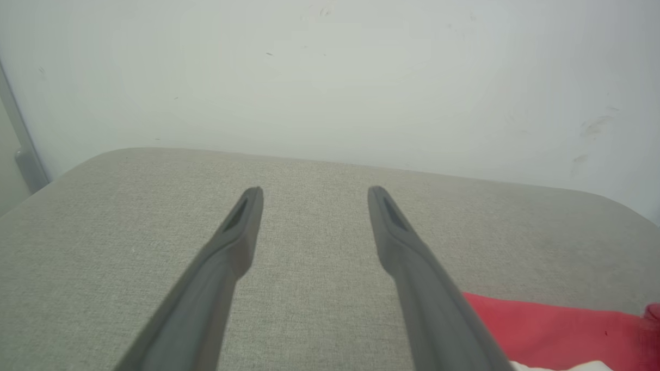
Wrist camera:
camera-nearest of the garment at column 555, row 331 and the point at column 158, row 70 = garment at column 555, row 331
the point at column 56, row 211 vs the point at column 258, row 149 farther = point at column 258, row 149
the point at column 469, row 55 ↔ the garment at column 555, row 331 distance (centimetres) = 54
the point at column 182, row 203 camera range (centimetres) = 35
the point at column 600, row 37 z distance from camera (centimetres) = 56
